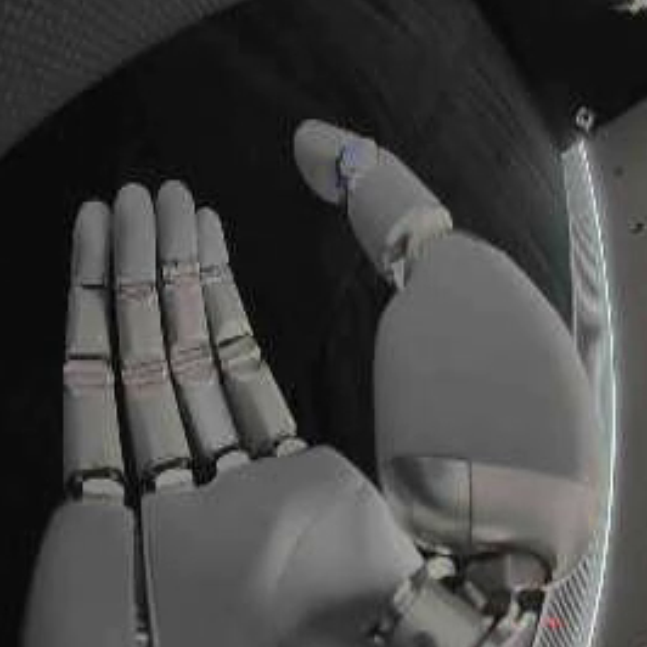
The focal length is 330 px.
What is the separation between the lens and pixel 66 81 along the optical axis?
15.9 cm

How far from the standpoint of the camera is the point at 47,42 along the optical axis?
0.122 m

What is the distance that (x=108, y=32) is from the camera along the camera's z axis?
0.530ft

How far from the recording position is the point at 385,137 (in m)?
1.012

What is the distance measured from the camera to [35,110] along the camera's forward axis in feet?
0.488

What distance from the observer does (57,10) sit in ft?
0.370
